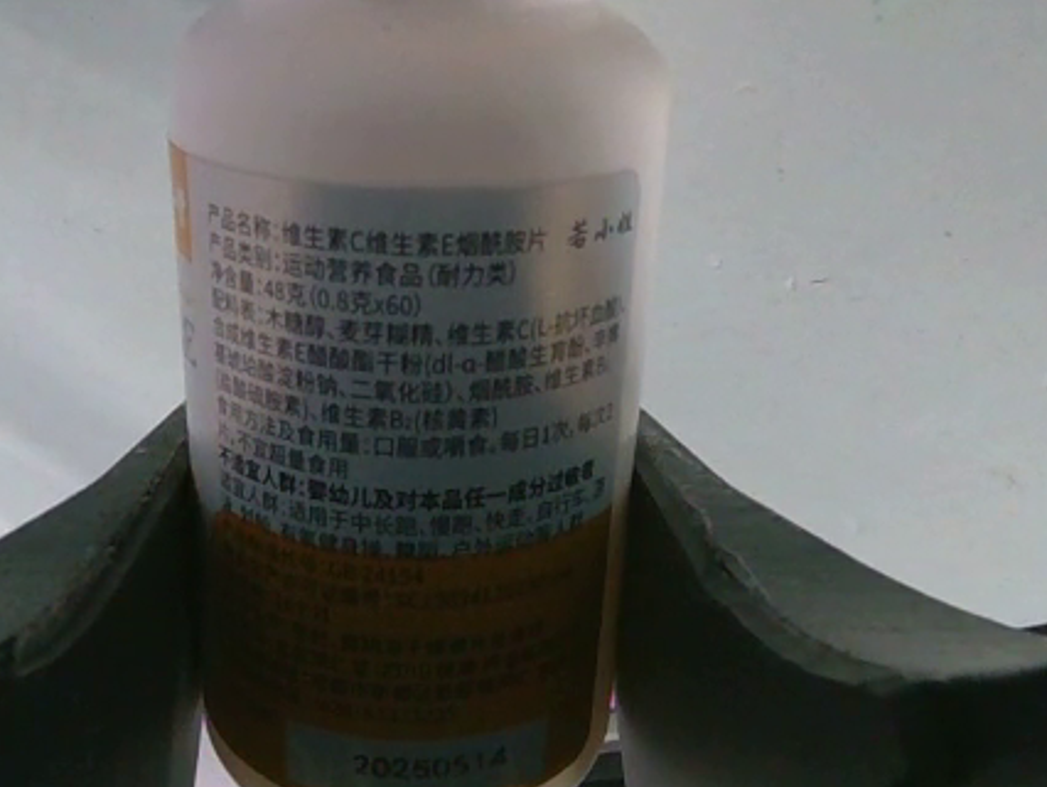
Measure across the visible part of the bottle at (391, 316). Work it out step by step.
Physical size ≈ 4.5 cm
Endpoints: (182, 309), (644, 326)
Size in pixels = √((644 − 182)² + (326 − 309)²) = 462 px
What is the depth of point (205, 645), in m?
0.11
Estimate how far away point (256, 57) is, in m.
0.09
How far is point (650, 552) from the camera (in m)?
0.10
